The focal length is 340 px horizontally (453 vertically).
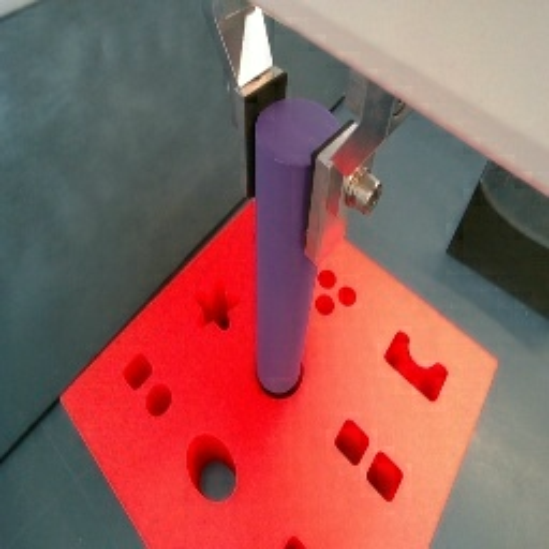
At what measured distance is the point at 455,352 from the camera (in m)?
0.254

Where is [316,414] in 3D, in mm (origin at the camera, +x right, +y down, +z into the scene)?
(33, 72, 232)

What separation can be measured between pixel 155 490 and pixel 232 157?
27.0 cm

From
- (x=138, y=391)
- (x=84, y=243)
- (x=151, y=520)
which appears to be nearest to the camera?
(x=151, y=520)

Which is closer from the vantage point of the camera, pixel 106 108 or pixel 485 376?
pixel 485 376

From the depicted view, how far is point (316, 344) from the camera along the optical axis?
25.8cm

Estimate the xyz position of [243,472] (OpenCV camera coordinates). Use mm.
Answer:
(-16, 94, 215)

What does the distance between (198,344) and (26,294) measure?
14.6 cm

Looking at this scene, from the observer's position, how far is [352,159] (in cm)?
11.1

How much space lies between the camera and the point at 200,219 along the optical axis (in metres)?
0.360

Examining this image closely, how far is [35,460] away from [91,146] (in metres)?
0.202

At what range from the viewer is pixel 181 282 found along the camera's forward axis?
285mm

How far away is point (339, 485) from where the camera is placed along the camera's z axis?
21.1 cm

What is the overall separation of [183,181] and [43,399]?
0.195m

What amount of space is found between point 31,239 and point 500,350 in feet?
1.378

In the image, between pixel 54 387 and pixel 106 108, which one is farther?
pixel 106 108

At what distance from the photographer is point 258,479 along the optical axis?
213mm

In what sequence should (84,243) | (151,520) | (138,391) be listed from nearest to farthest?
(151,520)
(138,391)
(84,243)

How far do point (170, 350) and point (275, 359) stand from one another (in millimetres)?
94

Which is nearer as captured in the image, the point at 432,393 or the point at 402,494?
the point at 402,494

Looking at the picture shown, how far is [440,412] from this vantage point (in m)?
0.233

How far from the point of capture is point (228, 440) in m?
0.224

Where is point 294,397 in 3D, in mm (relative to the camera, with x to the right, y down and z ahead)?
(19, 64, 238)
